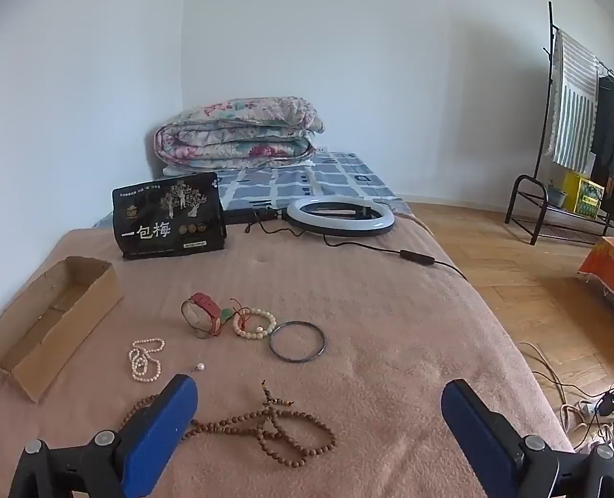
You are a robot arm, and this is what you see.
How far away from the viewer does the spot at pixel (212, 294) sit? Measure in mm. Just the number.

446

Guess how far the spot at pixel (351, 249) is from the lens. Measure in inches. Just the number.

23.0

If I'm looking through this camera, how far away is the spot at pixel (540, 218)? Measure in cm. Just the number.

136.0

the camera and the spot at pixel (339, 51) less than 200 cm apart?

yep

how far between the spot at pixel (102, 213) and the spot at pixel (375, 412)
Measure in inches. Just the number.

40.6

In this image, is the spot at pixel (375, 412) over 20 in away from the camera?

nope

